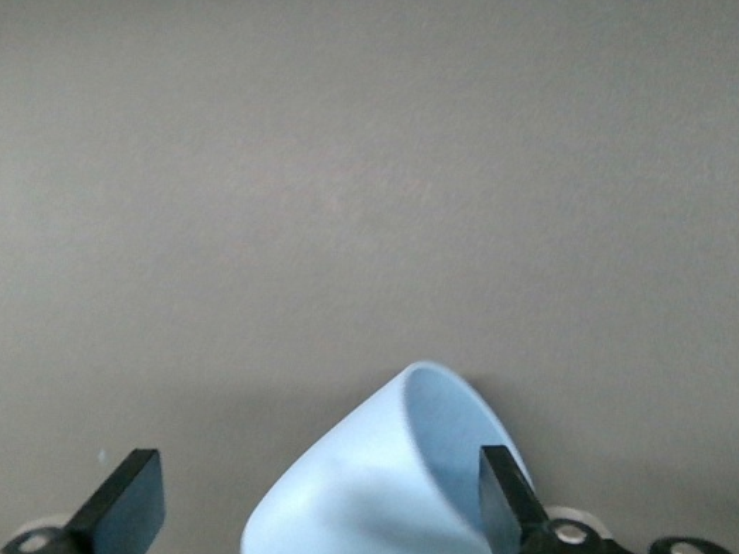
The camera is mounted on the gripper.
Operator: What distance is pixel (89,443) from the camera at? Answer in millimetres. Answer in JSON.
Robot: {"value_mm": 334}
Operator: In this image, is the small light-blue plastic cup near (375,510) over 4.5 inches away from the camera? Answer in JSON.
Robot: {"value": true}
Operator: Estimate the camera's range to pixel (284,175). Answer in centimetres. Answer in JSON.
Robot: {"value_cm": 28.9}
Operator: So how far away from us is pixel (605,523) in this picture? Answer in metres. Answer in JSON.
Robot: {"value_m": 0.220}
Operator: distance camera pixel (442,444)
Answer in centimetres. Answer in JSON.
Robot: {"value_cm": 21.0}
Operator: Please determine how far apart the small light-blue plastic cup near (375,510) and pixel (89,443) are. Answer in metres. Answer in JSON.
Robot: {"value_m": 0.241}
